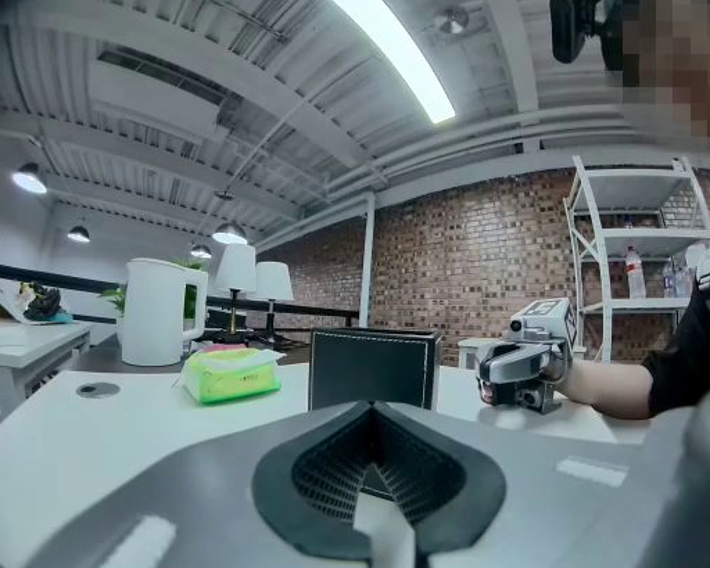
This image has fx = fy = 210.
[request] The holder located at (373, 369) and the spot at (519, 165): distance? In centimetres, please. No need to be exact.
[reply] 252
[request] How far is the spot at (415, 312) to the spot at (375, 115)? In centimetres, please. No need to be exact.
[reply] 215
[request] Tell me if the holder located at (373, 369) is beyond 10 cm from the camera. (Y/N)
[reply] Y.
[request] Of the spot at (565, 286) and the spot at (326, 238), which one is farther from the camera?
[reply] spot at (326, 238)
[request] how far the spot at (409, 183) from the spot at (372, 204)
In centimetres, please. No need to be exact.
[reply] 56
